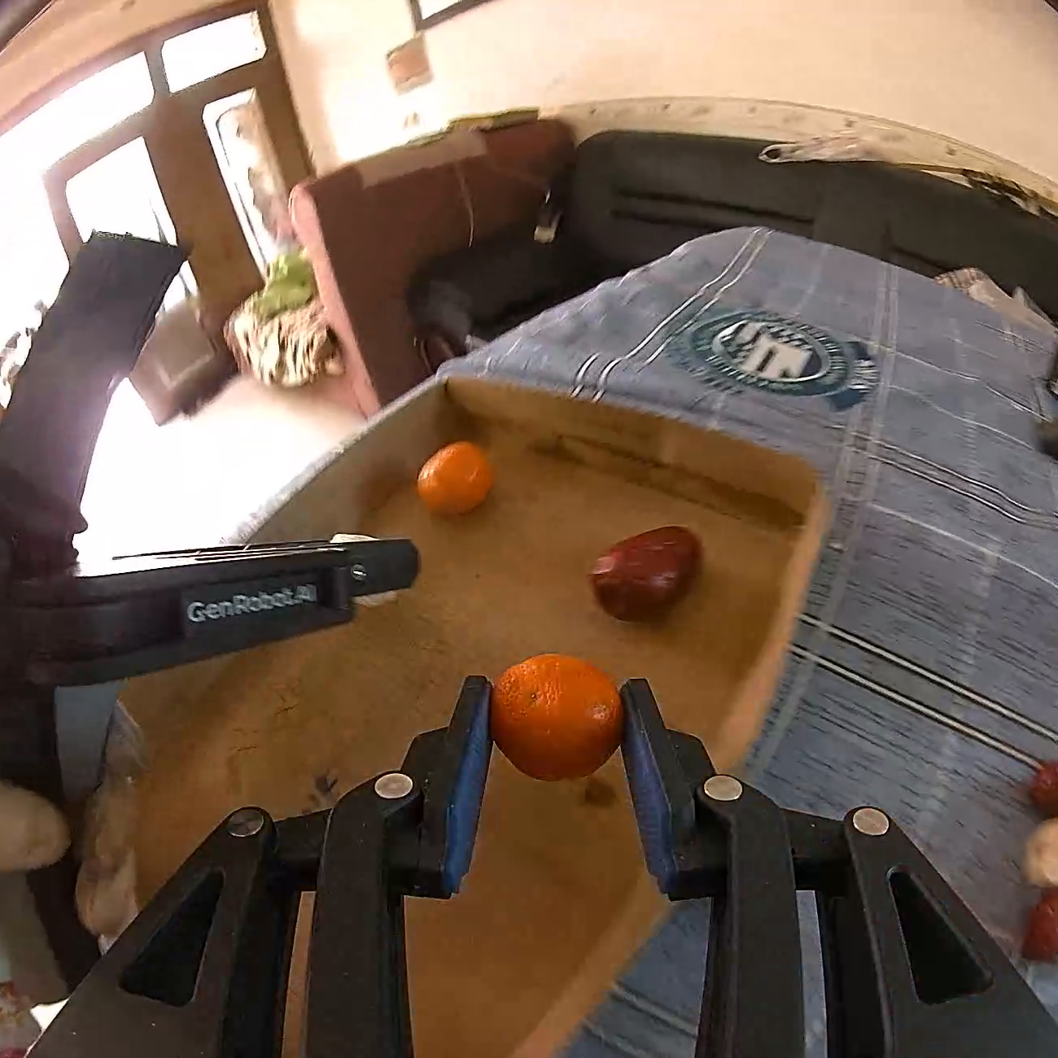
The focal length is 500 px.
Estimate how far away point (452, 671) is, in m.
0.181
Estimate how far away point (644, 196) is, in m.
1.135
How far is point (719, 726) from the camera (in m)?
0.155
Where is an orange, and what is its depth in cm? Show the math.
Position in the image: (557, 710)
Edges: (556, 654), (556, 779)
Size in pixels = 779 - 654 = 125 px
Physical size ≈ 2.8 cm
Depth = focal length * physical size / size in pixels = 500 * 2.8 / 125 = 11.2 cm
